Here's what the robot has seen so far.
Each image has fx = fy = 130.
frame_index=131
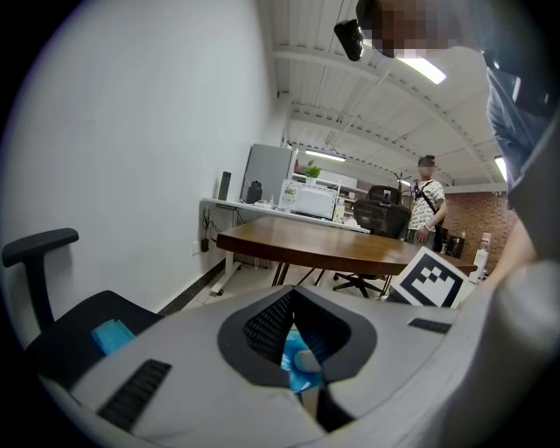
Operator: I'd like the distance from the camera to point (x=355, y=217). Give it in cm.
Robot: around 112.9 cm
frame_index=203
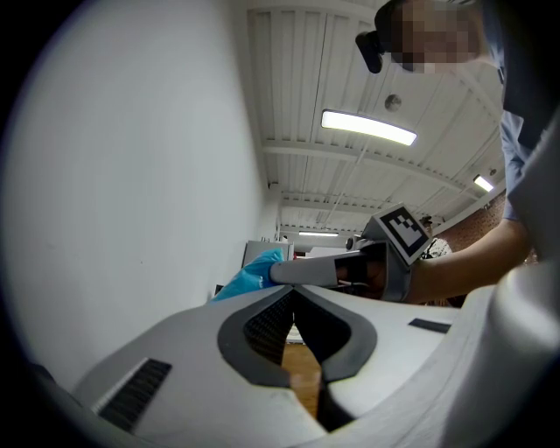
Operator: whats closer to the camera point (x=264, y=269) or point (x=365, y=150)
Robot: point (x=264, y=269)
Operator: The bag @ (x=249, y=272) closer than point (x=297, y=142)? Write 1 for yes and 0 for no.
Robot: 1
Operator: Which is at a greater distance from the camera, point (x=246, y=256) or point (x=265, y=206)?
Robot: point (x=265, y=206)
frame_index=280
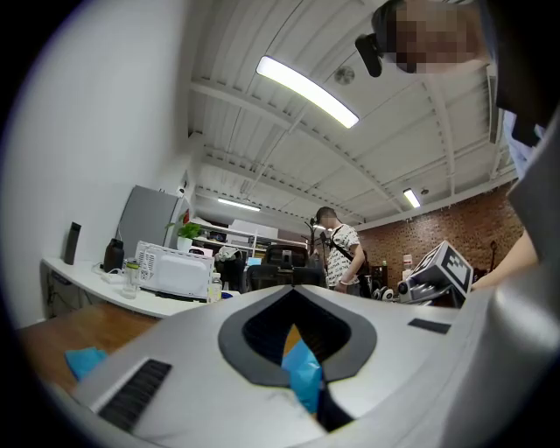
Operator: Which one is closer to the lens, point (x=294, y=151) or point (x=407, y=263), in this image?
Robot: point (x=294, y=151)
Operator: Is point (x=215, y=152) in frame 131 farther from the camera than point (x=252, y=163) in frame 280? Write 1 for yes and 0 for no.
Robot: 0
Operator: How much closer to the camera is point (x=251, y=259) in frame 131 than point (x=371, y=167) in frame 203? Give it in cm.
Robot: 42.2 cm
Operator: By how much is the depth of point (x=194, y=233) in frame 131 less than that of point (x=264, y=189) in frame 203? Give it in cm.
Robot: 136.1 cm
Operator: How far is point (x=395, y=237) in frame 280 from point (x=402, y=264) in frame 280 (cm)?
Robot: around 86.0 cm
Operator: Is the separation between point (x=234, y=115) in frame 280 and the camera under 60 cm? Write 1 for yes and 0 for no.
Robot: 0
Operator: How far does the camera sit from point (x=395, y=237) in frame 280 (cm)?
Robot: around 346.3 cm
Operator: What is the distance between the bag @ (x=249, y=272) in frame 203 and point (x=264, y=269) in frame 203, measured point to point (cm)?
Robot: around 1.9 cm
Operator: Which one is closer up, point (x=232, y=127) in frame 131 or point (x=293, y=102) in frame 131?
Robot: point (x=232, y=127) in frame 131
